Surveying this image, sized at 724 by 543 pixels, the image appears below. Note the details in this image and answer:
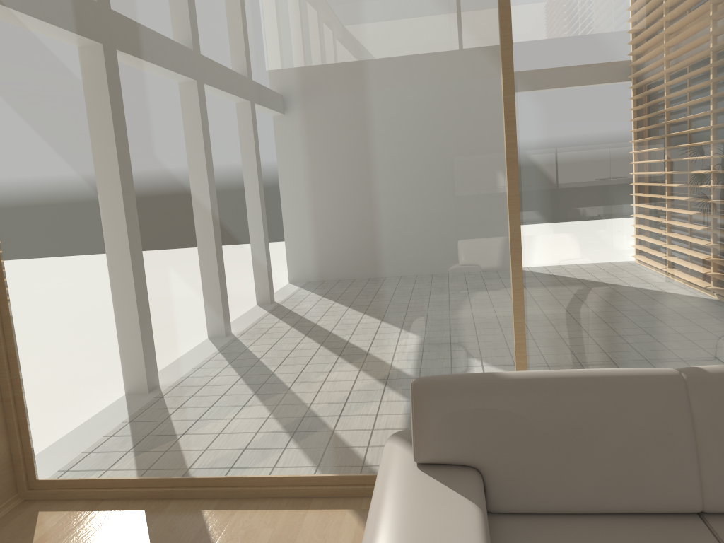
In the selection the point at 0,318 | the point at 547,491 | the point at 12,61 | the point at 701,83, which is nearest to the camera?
the point at 547,491

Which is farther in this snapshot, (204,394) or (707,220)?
(204,394)

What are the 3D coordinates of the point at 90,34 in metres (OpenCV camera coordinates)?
(-1.28, -1.12, 2.95)

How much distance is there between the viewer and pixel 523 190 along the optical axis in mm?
2778

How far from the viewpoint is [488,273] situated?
2878 mm

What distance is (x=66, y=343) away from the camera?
10.5 ft

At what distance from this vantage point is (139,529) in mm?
2949

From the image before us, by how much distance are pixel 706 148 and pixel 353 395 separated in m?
1.92

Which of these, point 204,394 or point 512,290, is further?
point 204,394

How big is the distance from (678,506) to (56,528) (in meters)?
2.73

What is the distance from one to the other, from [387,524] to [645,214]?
5.85ft

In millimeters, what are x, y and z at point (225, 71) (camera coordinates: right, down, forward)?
(-632, -923, 2897)

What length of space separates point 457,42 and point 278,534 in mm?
2324

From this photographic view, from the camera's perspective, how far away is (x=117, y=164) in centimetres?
303

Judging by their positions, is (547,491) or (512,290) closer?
(547,491)

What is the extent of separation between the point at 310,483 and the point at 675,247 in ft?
6.70

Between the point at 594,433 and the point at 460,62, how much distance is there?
5.41ft

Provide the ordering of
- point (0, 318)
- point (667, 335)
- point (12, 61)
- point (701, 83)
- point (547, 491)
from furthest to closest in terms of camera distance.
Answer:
point (0, 318) > point (12, 61) > point (667, 335) > point (701, 83) > point (547, 491)

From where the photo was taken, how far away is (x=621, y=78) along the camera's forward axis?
266 centimetres

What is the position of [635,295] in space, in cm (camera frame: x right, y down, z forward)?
(121, 11, 278)

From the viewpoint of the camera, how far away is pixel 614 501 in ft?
6.44

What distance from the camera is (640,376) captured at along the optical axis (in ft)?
6.73

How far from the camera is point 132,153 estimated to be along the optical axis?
3.01 metres
